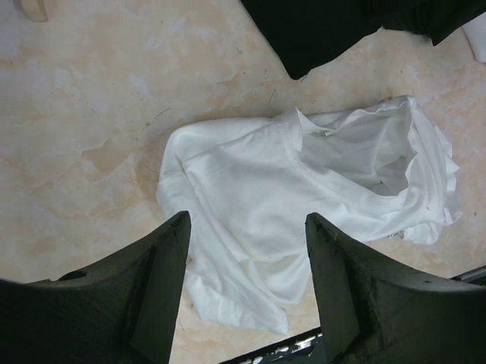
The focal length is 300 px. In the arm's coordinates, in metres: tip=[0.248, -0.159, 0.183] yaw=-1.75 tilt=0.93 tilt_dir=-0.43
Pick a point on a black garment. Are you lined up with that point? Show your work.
Black garment: pixel (307, 32)
Going straight down, the gripper lands at: (208, 206)
Error right in the image ≈ 0.120 m
Error up in the image ≈ 0.194 m
Image right, in the arm's axes = (cos(yaw), sin(yaw)) = (cos(-1.75), sin(-1.75)) = (-0.178, -0.984)
Image up, in the arm's axes = (-sin(yaw), cos(yaw)) = (0.984, -0.178)
Move = error right × image right + error up × image up = 0.120 × (-0.178, -0.984) + 0.194 × (0.984, -0.178) = (0.170, -0.153) m
Goal = tip + move = (0.248, -0.159) + (0.170, -0.153) = (0.418, -0.312) m
Distance to move = √(0.170² + (-0.153)²) = 0.229 m
Lined up (within 0.02 m)? 0.229 ≥ 0.02, so no
